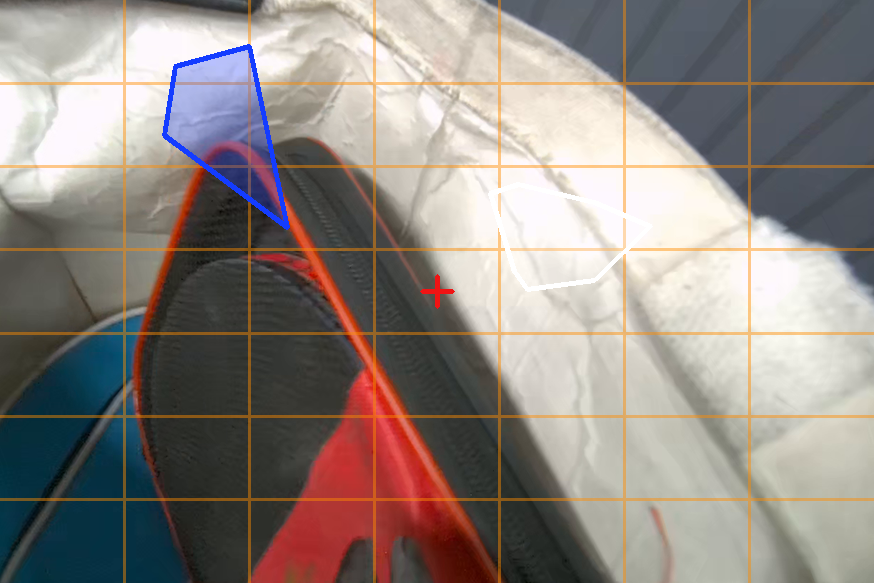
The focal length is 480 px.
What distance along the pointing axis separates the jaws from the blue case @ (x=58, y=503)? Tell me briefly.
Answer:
About 10.4 cm along the axis.
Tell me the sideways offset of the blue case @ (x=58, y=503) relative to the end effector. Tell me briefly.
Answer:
My estimate is 16.4 cm left.
